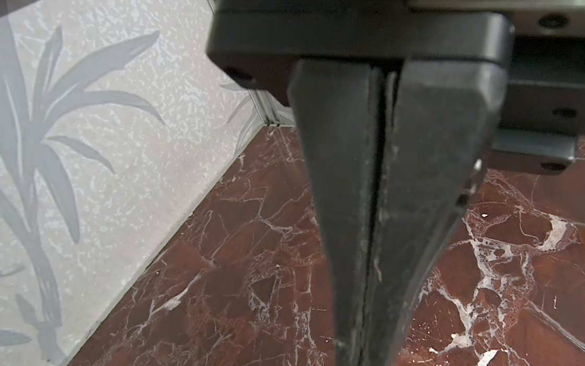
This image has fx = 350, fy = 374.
Q: Compute the depth of the point near x=192, y=316 in camera coordinates. [m]
A: ~0.537 m
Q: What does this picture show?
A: A black two-fingered gripper points down over a reddish-brown marbled surface, beside a pale panel with a grey leafy plant design.
Q: Is it more than 0.1 m from the camera to the point at x=380, y=194? Write 1 for yes and 0 for no.
A: 0
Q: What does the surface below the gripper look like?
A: It is a reddish-brown marble-patterned surface with white veins.
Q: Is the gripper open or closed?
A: Closed, or very nearly so
